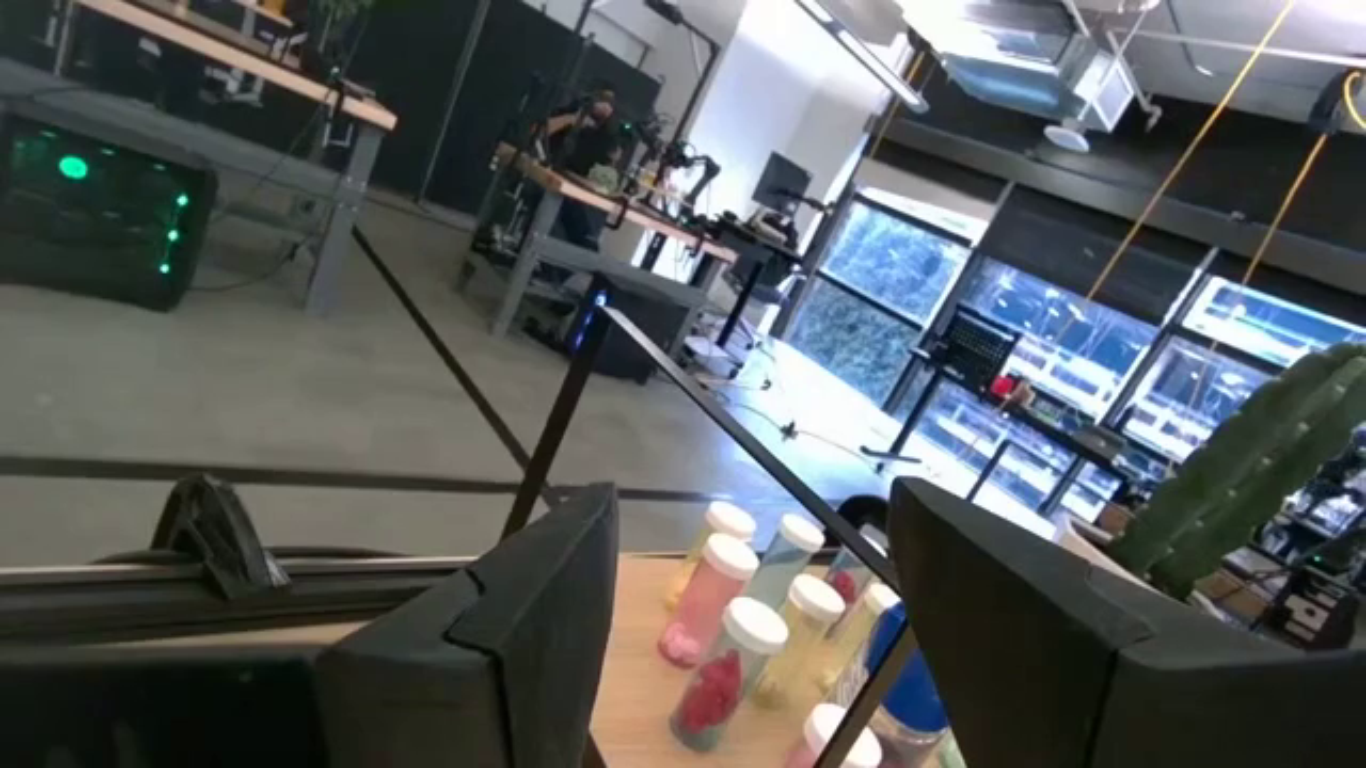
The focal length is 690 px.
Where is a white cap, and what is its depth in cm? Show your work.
Pixel: (756, 628)
Edges: (726, 611), (785, 641)
Span in the image = sqrt((785 - 726)**2 + (641 - 611)**2) = 66 px
Actual span ~ 2.6 cm
Distance = focal length * actual span / span in the image = 690 * 2.6 / 66 = 27.2 cm
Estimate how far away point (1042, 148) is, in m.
4.620
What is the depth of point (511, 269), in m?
3.563
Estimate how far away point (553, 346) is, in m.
3.745
